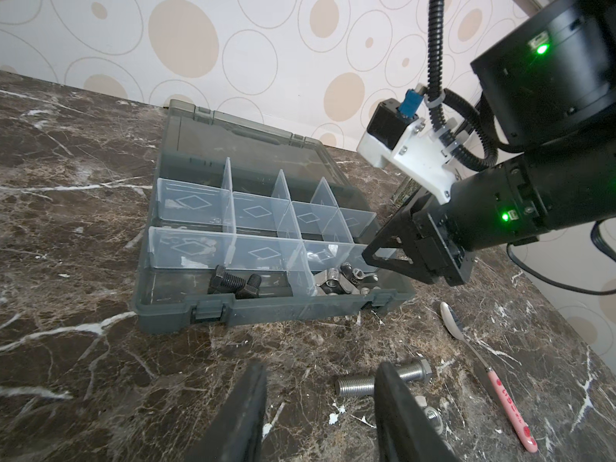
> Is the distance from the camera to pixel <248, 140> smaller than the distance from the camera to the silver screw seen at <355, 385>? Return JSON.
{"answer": false}
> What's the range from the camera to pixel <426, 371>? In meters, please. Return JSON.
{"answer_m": 0.28}
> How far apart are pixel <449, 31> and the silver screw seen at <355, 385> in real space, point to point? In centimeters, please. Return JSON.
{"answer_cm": 70}
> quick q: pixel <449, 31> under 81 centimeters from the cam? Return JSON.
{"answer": true}
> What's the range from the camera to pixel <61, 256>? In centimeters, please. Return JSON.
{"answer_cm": 24}
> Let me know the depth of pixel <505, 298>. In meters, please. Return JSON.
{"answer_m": 0.49}
